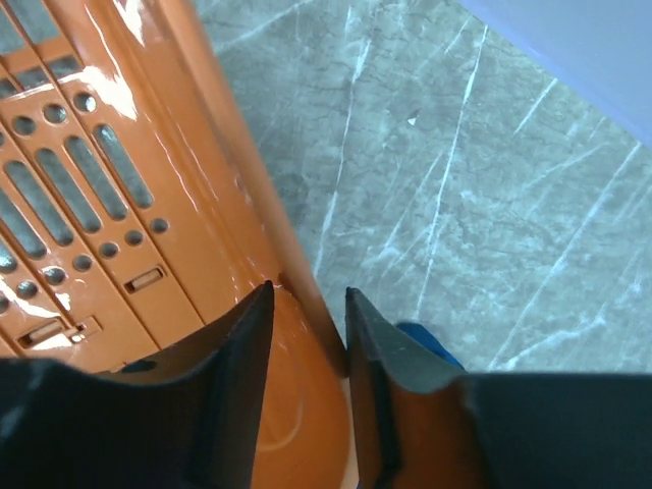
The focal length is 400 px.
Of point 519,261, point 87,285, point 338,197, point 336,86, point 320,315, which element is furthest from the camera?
point 519,261

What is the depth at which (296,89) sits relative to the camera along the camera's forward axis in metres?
0.271

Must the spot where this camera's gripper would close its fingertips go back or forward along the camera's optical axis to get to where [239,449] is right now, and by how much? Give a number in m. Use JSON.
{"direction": "back", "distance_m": 0.053}

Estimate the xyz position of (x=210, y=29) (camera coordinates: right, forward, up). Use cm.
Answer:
(-7.0, 24.2, 13.4)

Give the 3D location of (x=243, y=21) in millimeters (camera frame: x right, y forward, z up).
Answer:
(-51, 248, 141)

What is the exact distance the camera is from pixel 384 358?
8.2cm

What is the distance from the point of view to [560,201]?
0.397 m

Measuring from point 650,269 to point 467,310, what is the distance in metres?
0.289

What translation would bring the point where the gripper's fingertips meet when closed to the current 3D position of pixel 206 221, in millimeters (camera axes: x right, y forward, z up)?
(-66, 93, 33)

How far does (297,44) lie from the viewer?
26.4 cm

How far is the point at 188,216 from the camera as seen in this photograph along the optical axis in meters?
0.240

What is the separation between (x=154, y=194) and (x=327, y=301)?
156mm

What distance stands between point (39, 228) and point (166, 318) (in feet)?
0.284

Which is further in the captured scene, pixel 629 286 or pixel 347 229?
pixel 629 286

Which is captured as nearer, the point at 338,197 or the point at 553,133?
the point at 338,197

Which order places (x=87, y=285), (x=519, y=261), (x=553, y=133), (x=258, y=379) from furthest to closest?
(x=519, y=261) → (x=553, y=133) → (x=87, y=285) → (x=258, y=379)

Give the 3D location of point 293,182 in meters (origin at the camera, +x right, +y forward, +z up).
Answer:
(-0.022, 0.288, 0.046)

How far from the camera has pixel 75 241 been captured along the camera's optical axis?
225mm

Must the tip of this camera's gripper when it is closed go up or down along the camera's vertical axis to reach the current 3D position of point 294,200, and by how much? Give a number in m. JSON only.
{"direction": "up", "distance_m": 0.052}

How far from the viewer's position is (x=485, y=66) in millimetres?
323

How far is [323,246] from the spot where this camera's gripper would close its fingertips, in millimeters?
162

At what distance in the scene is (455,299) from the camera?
37.7 centimetres

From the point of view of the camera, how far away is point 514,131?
35.2 cm

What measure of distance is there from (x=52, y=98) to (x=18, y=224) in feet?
0.233

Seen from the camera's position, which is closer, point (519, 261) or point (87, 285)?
point (87, 285)

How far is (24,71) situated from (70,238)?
0.089m

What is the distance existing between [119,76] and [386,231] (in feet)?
0.702
